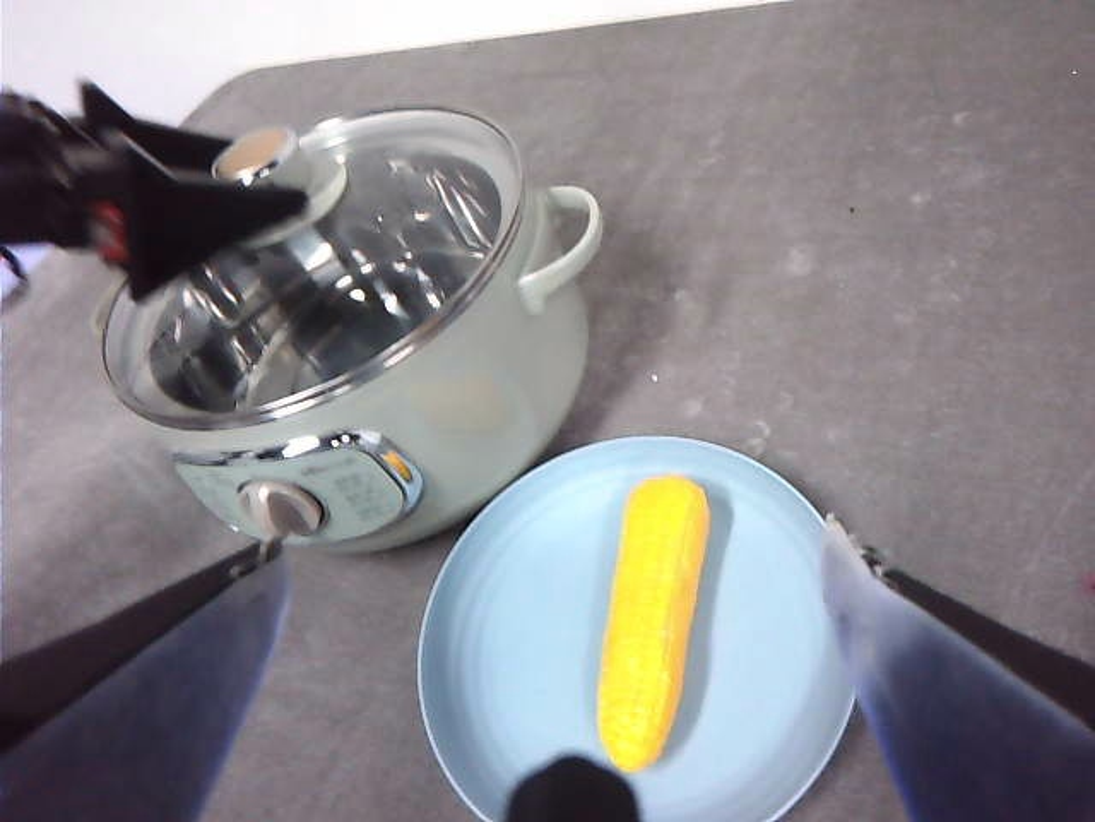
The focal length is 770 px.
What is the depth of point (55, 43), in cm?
99.4
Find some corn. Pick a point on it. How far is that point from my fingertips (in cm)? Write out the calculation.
Where the fingertips would meet: pixel (560, 557), depth ≈ 13.4 cm
Corn: pixel (654, 620), depth ≈ 32.8 cm
Ahead = object depth - fingertip depth = 32.8 - 13.4 = 19.4 cm
Right of the fingertips ≈ 4.0 cm
Down from the fingertips ≈ 6.4 cm
Straight-line distance = sqrt(ahead^2 + right^2 + down^2) = sqrt(19.4^2 + 4.0^2 + 6.4^2) = 20.8 cm
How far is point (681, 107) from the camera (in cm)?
64.1
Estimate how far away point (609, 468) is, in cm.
41.3
